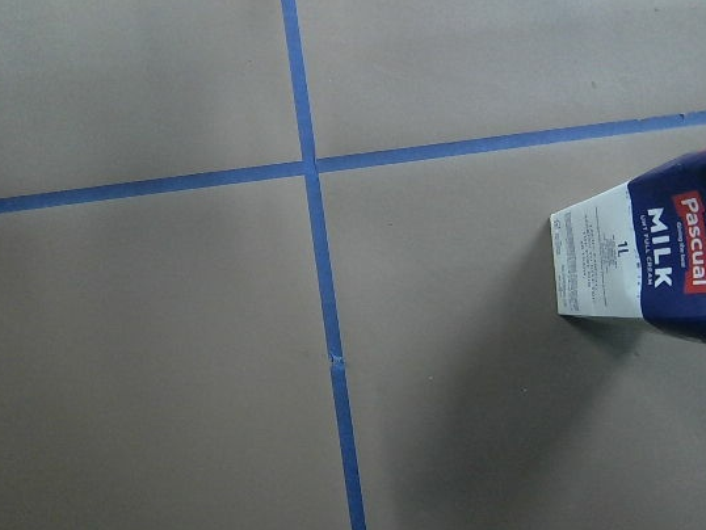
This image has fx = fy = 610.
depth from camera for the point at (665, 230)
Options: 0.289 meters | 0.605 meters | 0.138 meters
0.289 meters

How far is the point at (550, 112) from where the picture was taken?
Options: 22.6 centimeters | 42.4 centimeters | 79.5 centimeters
42.4 centimeters

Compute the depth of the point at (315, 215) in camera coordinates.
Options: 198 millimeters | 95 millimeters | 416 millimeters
416 millimeters

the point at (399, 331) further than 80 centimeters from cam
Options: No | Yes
No

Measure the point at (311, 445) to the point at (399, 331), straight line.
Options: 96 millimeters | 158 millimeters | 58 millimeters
96 millimeters

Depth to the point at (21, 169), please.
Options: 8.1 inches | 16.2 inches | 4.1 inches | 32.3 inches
16.2 inches

